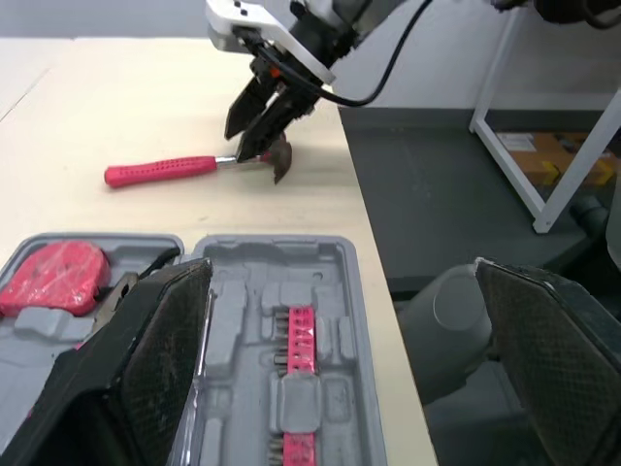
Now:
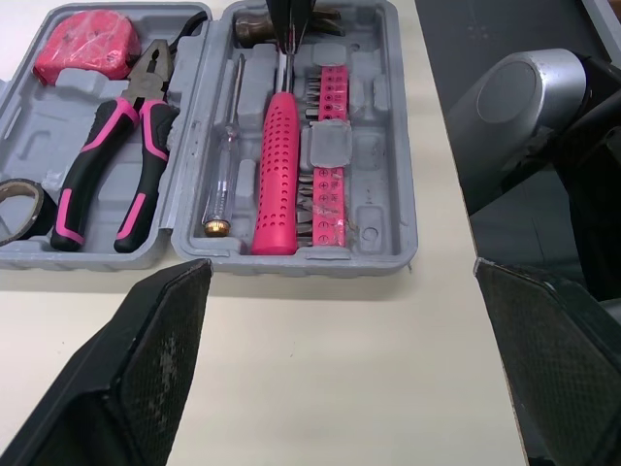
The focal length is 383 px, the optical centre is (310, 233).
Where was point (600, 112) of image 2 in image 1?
hidden
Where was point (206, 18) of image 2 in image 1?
[178, 253]
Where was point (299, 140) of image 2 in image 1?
[268, 394]
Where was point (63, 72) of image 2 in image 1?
[25, 311]
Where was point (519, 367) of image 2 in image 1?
on the gripper
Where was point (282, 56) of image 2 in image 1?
[251, 295]
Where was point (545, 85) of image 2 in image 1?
hidden
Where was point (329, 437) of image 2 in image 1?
out of view
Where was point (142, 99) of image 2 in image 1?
hidden
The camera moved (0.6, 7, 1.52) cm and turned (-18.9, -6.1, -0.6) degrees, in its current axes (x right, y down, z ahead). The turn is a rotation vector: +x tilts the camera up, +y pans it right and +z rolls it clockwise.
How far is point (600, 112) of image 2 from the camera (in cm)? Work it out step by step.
Same point in image 1: hidden, so can't triangulate
Estimated depth ≈ 26.2 cm
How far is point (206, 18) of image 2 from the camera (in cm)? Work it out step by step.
Same point in image 1: (178, 253)
Lens distortion: small
Corrected for the turn = (178, 253) rotated by (18.9, 6.1, 0.6) degrees = (219, 124)
Parallax in y = 124 - 18 = 106 px
Pixels from centre = 124 - 233 = -109 px
Depth = (focal length * move down - pixels from centre * move ahead) / parallax = (383 * 7 - (-109) * 1.52) / 106 = (2681 - (-165.68)) / 106 = 2846.68 / 106 = 26.9 cm
